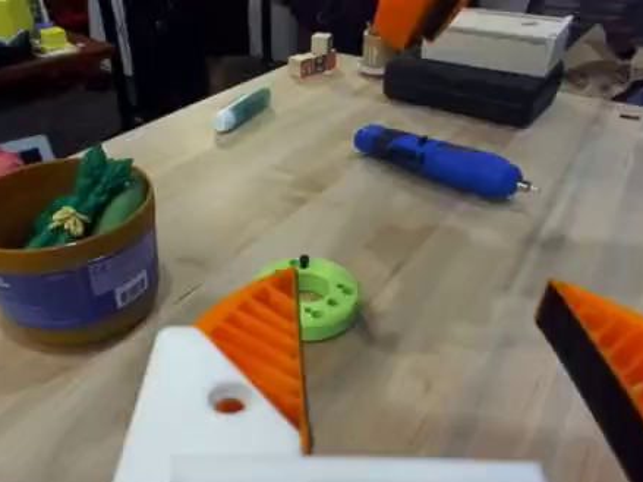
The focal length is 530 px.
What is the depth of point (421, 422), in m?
0.35
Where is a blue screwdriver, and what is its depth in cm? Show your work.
Location: (469, 169)
Endpoints: (355, 133), (535, 190)
Span in the image = √((535 - 355)² + (190 - 133)²) = 189 px
True span ≈ 22.0 cm
Distance from the camera = focal length · true span / span in the image = 530 · 22.0 / 189 = 61.7 cm
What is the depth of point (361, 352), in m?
0.40
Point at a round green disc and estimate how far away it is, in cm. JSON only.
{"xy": [330, 290], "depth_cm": 42.8}
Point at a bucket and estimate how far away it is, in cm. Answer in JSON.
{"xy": [72, 292], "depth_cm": 36.2}
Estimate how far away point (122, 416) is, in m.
0.35
